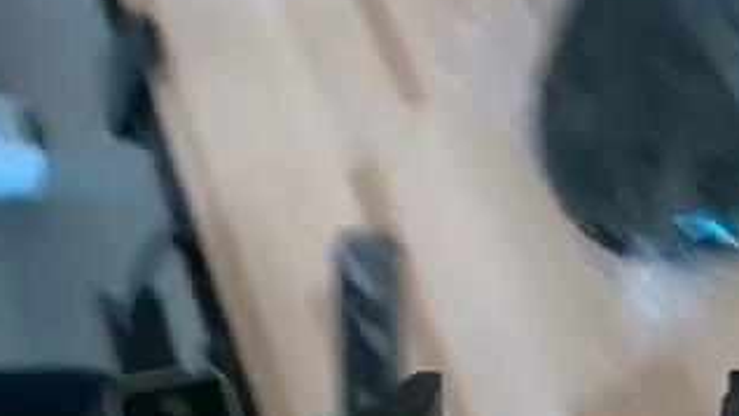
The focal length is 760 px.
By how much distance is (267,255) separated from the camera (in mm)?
295

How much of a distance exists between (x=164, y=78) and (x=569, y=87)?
0.735ft

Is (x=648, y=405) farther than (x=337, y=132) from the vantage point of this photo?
No

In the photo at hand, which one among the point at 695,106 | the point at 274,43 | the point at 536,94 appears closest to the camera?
the point at 695,106

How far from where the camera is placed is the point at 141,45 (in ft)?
1.161

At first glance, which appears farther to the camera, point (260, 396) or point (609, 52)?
point (260, 396)

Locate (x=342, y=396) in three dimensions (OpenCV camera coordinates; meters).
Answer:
(-0.009, 0.064, 0.260)

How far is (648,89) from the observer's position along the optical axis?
15.9cm

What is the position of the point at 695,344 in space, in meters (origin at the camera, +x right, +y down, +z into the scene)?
(0.073, 0.030, 0.159)

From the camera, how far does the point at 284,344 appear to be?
28.8 cm

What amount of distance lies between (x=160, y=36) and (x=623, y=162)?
0.814ft

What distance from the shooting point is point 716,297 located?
155 mm

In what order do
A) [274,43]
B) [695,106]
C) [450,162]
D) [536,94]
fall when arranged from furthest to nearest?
[274,43] > [450,162] > [536,94] > [695,106]

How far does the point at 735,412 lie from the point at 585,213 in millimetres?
85

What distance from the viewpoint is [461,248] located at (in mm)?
216

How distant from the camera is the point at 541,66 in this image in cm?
19.3

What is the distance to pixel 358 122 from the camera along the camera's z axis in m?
0.252

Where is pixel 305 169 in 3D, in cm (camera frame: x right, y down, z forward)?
(-2.1, -1.3, 27.5)

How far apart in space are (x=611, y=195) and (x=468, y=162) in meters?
0.055

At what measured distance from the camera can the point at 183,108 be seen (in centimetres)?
34.3

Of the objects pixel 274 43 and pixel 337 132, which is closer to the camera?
pixel 337 132

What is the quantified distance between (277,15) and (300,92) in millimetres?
31

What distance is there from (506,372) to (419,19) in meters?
0.106
